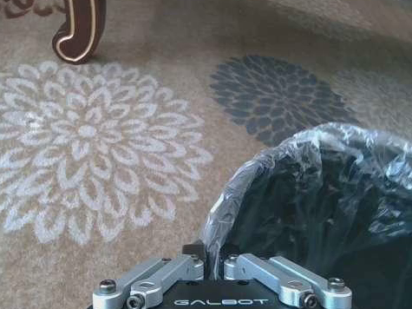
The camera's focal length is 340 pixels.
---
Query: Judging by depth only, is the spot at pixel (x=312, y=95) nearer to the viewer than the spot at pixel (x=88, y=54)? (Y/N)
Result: N
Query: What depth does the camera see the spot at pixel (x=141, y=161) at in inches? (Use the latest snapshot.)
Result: 23.4
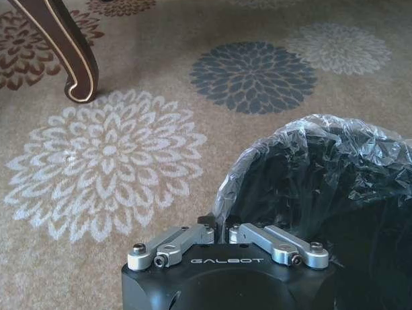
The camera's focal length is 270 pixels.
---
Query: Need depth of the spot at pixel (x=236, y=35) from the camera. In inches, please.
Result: 38.0
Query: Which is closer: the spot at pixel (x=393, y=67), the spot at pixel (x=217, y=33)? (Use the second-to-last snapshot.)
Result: spot at pixel (x=217, y=33)
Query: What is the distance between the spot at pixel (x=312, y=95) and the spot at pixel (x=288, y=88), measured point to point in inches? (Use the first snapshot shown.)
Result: 2.7
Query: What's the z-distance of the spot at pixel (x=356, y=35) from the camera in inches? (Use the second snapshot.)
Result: 37.4
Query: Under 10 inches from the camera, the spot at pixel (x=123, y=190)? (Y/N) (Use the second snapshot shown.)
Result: N
